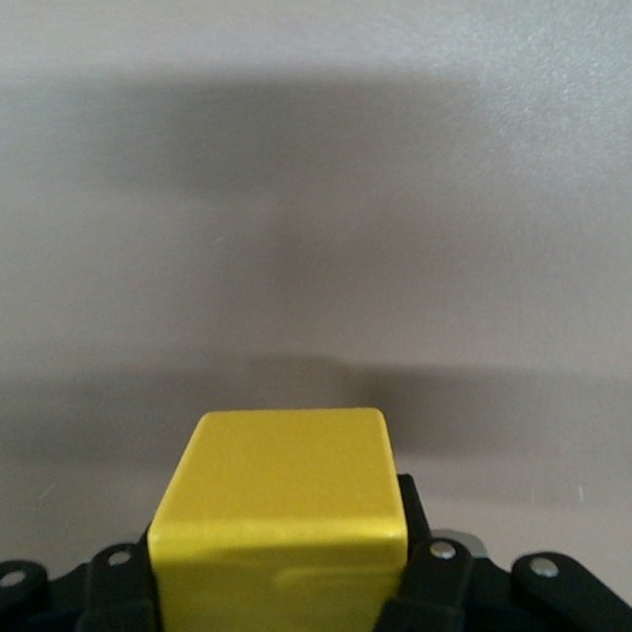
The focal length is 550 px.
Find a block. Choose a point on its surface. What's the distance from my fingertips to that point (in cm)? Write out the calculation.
Where the fingertips would meet: pixel (295, 502), depth ≈ 16.4 cm
Block: pixel (279, 527), depth ≈ 10.4 cm
Ahead = object depth − fingertip depth = 10.4 − 16.4 = -6.0 cm
Right of the fingertips ≈ 0.1 cm
Down from the fingertips ≈ -1.7 cm
Straight-line distance = √(ahead² + right² + down²) = √((-6.0)² + 0.1² + (-1.7)²) = 6.2 cm
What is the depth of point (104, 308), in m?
0.197
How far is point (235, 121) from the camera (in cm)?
17.0
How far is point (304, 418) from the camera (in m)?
0.139
